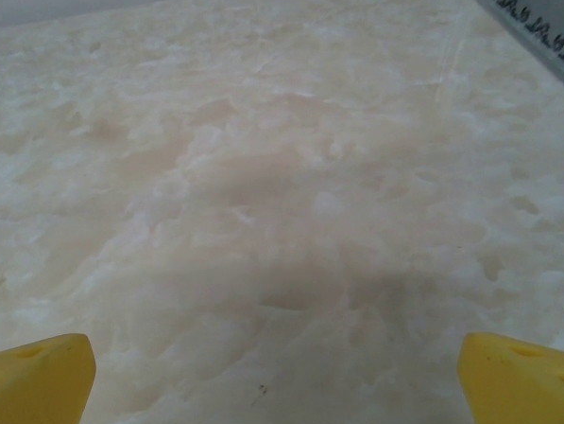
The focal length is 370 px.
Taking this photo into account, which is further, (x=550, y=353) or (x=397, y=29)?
(x=397, y=29)

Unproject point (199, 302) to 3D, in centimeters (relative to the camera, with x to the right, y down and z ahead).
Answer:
(-4.2, 4.6, 18.9)

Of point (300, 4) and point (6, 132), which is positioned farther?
point (300, 4)

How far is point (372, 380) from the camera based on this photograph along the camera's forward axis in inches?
6.31

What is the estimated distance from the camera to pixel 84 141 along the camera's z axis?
27.5 centimetres

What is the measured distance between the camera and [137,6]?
41.4 centimetres

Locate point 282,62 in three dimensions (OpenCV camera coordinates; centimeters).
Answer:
(0.0, -12.7, 31.6)

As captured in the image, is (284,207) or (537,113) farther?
(537,113)

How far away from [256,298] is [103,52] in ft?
1.00

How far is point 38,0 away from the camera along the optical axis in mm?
410

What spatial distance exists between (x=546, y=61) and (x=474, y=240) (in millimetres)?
297

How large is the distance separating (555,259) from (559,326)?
36 millimetres

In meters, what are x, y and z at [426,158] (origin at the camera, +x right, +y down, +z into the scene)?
(0.091, -0.034, 0.236)

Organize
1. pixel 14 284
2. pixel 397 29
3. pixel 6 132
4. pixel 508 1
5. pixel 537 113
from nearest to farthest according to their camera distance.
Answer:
pixel 14 284, pixel 537 113, pixel 6 132, pixel 397 29, pixel 508 1

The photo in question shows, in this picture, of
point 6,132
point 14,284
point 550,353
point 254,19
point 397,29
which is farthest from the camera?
point 254,19

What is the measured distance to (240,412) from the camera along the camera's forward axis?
15.7 cm

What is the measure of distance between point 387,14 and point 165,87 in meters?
0.22

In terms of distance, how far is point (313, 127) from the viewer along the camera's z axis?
0.26 meters

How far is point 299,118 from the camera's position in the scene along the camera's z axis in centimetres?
27.0

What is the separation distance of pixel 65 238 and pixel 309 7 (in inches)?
12.37

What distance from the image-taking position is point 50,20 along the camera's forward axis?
41.0cm

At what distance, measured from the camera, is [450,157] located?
0.23 m

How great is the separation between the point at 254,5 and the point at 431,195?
0.955 ft
